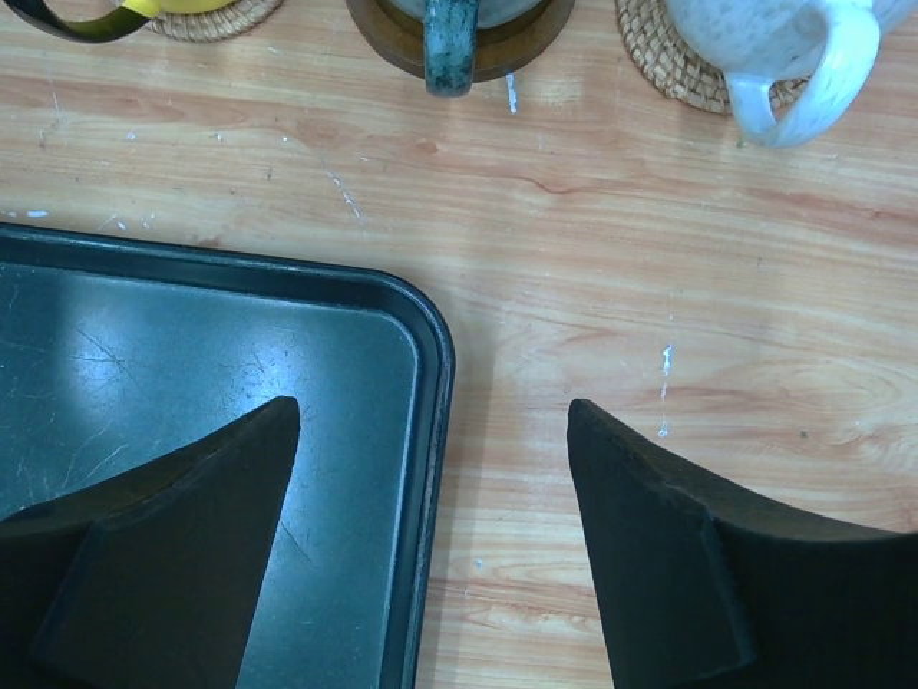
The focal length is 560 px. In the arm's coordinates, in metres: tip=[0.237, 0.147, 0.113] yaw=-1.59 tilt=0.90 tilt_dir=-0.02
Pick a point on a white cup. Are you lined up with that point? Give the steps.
White cup: at (760, 42)
Spot straight below the gripper: (436, 396)
Offset right in the image: about 0.116 m
Offset up in the image: about 0.130 m
Image right, in the arm's axes = (cos(yaw), sin(yaw)) = (cos(-1.59), sin(-1.59)) = (-0.019, -1.000)
Image up, in the arm's axes = (-sin(yaw), cos(yaw)) = (1.000, -0.019)
Move = offset right * image right + offset up * image up = 0.116 * (-0.019, -1.000) + 0.130 * (1.000, -0.019) = (0.128, -0.118) m
Target = tip + move = (0.237, 0.147) + (0.128, -0.118) = (0.365, 0.029) m
Distance to move = sqrt(0.128^2 + (-0.118)^2) = 0.174 m
Lined up (within 0.02 m)? 0.174 >= 0.02, so no
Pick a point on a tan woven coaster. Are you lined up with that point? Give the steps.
Tan woven coaster: at (670, 65)
Spot straight below the gripper: (436, 396)
Offset right in the image: about 0.102 m
Offset up in the image: about 0.147 m
Image right, in the arm's axes = (cos(yaw), sin(yaw)) = (cos(-1.59), sin(-1.59)) = (-0.019, -1.000)
Image up, in the arm's axes = (-sin(yaw), cos(yaw)) = (1.000, -0.019)
Move = offset right * image right + offset up * image up = 0.102 * (-0.019, -1.000) + 0.147 * (1.000, -0.019) = (0.145, -0.105) m
Target = tip + move = (0.237, 0.147) + (0.145, -0.105) = (0.382, 0.042) m
Distance to move = sqrt(0.145^2 + (-0.105)^2) = 0.179 m
Lined up (within 0.02 m)? 0.179 >= 0.02, so no
